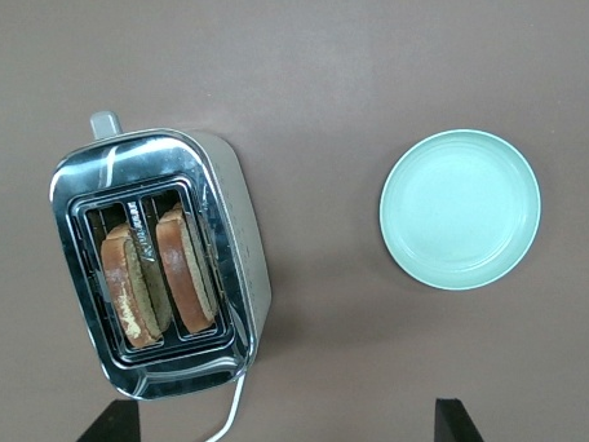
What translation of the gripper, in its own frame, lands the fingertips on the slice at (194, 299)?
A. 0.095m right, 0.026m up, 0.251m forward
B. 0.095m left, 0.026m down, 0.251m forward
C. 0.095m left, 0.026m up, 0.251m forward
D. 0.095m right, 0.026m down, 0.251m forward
B. 0.095m left, 0.026m down, 0.251m forward
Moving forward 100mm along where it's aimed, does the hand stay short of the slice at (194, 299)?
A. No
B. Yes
B. Yes
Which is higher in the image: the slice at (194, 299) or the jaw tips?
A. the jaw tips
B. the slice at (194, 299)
B. the slice at (194, 299)
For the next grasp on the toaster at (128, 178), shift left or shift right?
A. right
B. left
B. left
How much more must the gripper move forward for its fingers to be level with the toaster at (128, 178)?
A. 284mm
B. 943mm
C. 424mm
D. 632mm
A. 284mm
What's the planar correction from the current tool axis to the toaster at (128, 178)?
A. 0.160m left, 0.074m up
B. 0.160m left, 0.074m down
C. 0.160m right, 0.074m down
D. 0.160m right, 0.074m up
A. 0.160m left, 0.074m up
